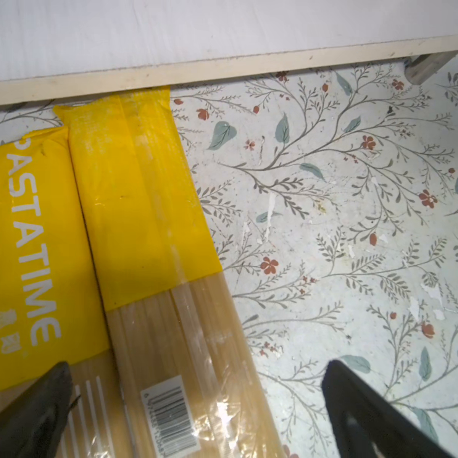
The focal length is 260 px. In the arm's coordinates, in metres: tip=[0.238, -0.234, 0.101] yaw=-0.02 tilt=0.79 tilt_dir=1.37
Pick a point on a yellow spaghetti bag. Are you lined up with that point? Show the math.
Yellow spaghetti bag: pixel (25, 312)
Where the gripper would land if lowered vertically: (179, 351)
Offset right in the image ≈ -0.087 m
Offset up in the image ≈ 0.021 m
Image right, in the arm's axes = (cos(yaw), sin(yaw)) = (cos(-0.02), sin(-0.02)) = (1.000, -0.020)
Image up, in the arm's axes = (-sin(yaw), cos(yaw)) = (0.020, 1.000)
Move = offset right · image right + offset up · image up = -0.087 · (1.000, -0.020) + 0.021 · (0.020, 1.000) = (-0.087, 0.023) m
Target = tip + move = (0.238, -0.234) + (-0.087, 0.023) = (0.151, -0.211) m
Distance to move = √((-0.087)² + 0.023²) = 0.090 m
Lined up (within 0.02 m)? 0.090 ≥ 0.02, so no
